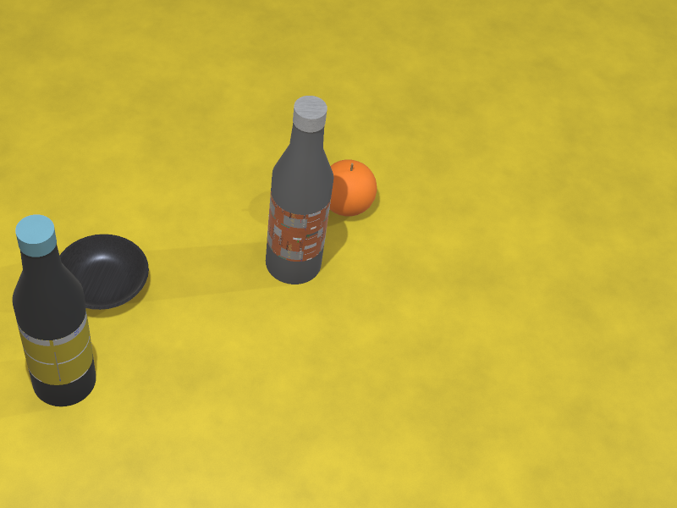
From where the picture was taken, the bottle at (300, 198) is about 102.1 centimetres away.
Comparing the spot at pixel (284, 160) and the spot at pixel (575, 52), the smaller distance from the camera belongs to the spot at pixel (284, 160).
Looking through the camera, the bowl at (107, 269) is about 111.3 centimetres away.
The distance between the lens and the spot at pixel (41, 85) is 127.0 centimetres.
